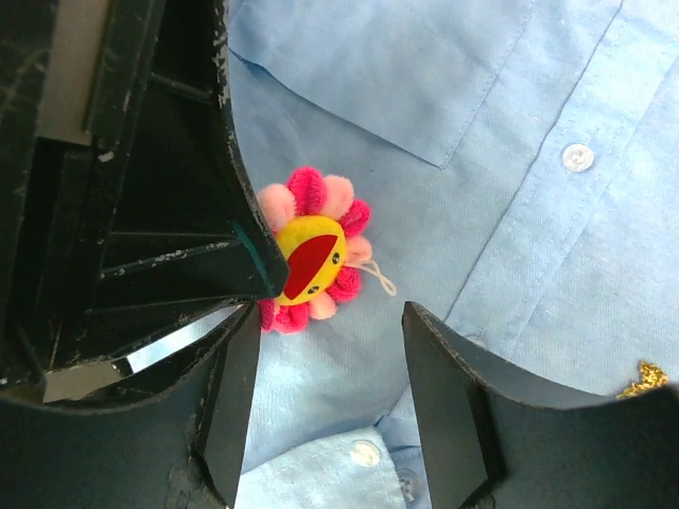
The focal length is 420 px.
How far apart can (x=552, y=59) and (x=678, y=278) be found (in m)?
0.10

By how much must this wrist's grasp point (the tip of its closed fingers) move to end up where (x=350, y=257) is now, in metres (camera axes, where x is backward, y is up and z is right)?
(-0.026, 0.020, 0.007)

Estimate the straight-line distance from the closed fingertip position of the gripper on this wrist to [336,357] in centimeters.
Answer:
3.6

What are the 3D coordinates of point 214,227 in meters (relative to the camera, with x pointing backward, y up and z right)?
(-0.115, 0.008, -0.034)

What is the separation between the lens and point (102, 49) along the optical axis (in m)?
0.06

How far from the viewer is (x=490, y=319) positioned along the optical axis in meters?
0.17

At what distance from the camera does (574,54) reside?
0.548ft

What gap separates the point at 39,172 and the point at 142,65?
0.94 inches

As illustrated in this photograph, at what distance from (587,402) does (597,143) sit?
138mm

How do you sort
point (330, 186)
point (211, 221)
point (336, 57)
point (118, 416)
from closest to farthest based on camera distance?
point (118, 416) → point (211, 221) → point (330, 186) → point (336, 57)

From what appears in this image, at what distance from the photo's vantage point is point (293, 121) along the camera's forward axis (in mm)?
188

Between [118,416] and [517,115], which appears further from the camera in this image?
[517,115]

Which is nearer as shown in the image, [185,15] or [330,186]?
[185,15]

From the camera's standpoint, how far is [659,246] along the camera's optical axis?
0.16 meters

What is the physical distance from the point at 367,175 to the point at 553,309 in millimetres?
95

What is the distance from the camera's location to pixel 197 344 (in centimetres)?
10.5

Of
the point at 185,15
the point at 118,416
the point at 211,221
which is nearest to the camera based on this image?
the point at 118,416

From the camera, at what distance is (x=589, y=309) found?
0.17 meters

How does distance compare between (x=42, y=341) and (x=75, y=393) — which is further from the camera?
(x=75, y=393)

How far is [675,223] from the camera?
0.524 feet

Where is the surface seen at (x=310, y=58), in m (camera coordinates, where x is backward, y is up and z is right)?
(-0.188, 0.090, -0.012)

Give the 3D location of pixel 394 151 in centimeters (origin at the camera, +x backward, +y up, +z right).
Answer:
(-18.0, 4.5, 2.5)

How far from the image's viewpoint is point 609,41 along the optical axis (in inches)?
6.47

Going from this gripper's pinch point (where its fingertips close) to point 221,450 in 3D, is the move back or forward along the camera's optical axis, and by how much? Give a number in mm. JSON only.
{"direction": "back", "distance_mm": 53}

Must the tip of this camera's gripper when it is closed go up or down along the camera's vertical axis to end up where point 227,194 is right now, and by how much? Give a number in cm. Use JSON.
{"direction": "up", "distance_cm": 3.7}

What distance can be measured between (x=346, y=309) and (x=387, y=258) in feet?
0.09

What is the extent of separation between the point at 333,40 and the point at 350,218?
85 mm
